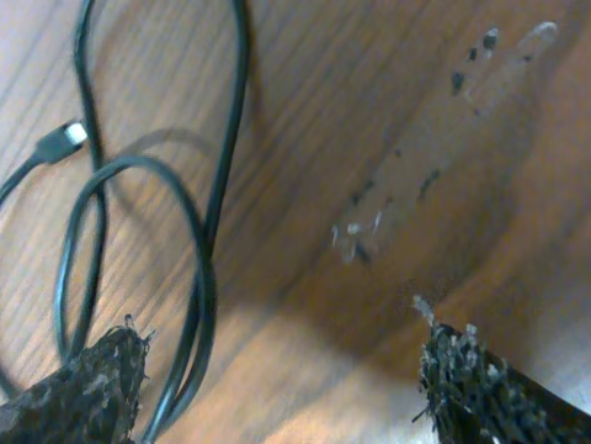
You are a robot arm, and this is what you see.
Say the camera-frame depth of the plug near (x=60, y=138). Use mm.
177 mm

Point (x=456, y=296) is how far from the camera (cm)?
11.4 cm

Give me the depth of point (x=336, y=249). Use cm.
12.8 cm

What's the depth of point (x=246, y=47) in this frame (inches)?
5.6 in

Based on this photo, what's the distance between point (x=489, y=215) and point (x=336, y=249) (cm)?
4.4 cm

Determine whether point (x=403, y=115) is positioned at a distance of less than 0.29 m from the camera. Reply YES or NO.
YES

